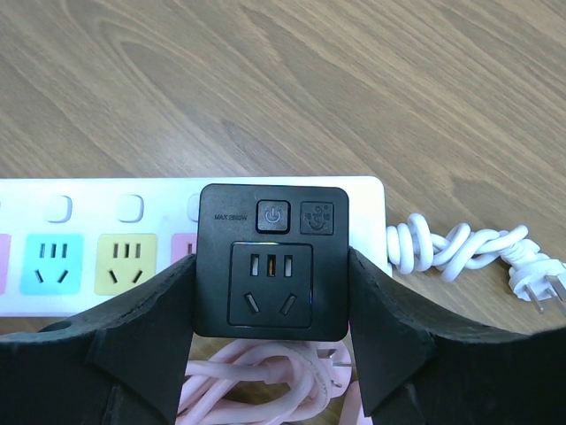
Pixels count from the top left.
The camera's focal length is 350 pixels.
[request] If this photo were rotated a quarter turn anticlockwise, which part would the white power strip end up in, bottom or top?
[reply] bottom
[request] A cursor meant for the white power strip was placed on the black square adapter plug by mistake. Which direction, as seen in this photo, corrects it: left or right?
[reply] left
